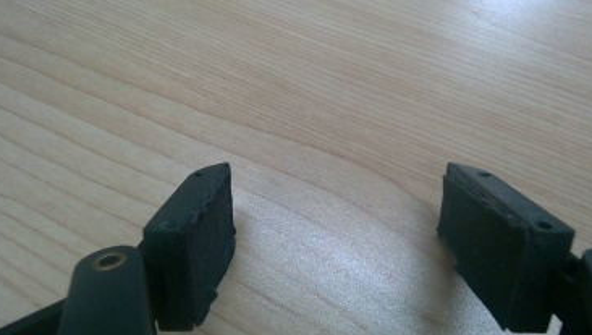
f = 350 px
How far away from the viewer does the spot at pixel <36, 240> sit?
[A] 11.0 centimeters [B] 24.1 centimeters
A

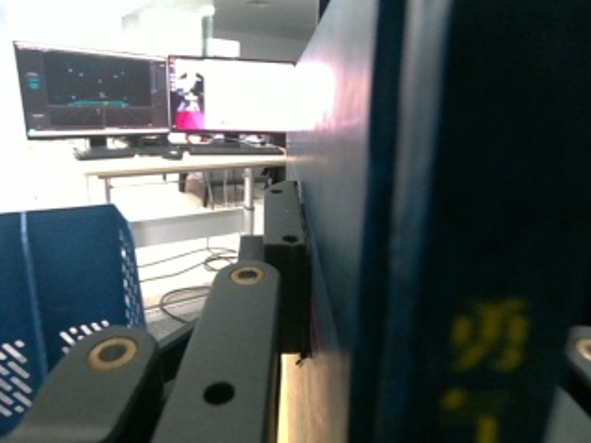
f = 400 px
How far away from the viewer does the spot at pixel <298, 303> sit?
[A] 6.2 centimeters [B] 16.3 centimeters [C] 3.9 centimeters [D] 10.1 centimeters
D

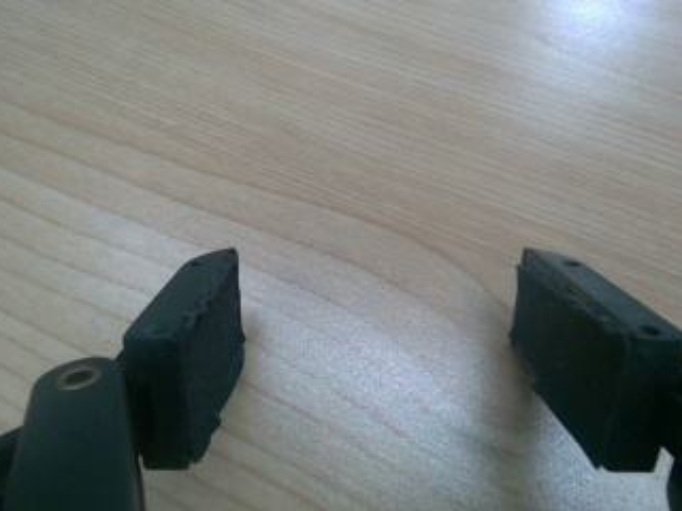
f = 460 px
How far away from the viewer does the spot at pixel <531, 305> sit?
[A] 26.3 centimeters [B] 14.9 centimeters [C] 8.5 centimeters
C

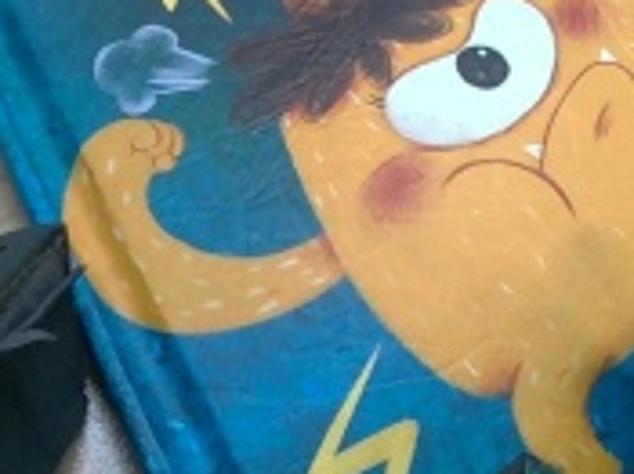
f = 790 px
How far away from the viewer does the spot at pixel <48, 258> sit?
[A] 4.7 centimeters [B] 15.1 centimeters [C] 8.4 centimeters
C

